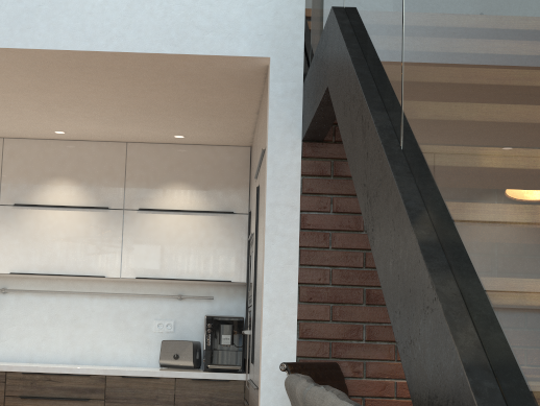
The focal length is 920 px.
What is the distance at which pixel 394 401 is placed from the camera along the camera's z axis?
419 centimetres

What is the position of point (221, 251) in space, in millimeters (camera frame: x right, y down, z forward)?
(-334, 329, 6323)

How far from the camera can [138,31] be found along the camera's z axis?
172 inches

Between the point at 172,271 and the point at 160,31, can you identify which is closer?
the point at 160,31

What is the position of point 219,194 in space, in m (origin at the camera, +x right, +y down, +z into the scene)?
(-0.35, -0.06, 6.38)

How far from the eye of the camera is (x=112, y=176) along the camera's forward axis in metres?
6.35

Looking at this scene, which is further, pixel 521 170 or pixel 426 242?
pixel 426 242

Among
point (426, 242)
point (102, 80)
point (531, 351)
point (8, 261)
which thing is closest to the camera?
point (531, 351)

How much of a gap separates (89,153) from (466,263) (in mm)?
5037

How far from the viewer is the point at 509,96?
1.40 metres

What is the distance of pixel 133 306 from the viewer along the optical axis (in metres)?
6.54

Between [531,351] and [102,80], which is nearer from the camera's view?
[531,351]

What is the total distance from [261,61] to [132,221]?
7.30 ft

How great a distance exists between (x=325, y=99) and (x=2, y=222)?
11.2 ft

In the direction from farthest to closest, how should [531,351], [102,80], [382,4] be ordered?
[102,80] → [382,4] → [531,351]

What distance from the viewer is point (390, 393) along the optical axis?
4.19 meters

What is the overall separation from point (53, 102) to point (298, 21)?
1.69 metres

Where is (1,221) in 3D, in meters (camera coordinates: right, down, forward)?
(-1.85, 0.13, 6.26)

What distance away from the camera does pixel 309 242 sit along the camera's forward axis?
4.27m

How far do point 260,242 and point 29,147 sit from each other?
2.37m

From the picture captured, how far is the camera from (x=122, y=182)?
250 inches

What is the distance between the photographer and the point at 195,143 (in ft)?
21.0

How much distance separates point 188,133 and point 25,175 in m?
1.21
